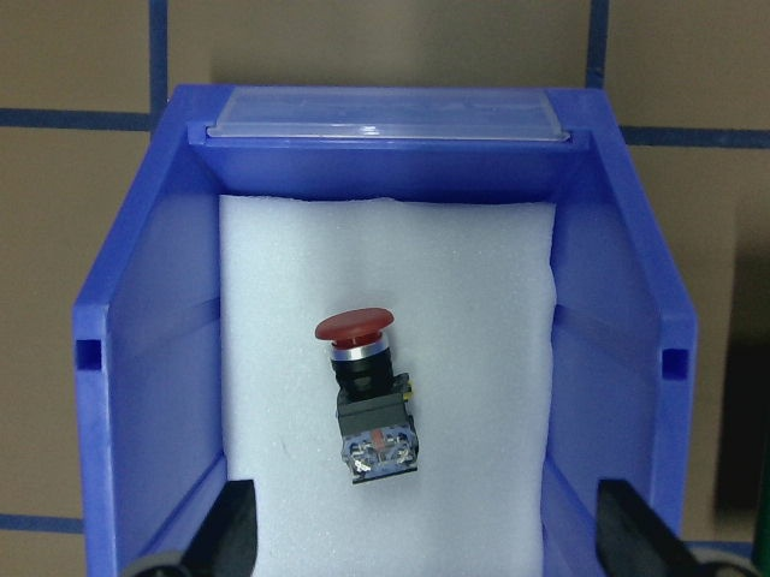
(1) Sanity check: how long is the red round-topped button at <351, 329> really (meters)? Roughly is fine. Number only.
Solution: 0.04
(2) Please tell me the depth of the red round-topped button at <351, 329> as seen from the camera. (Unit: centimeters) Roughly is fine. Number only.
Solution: 26
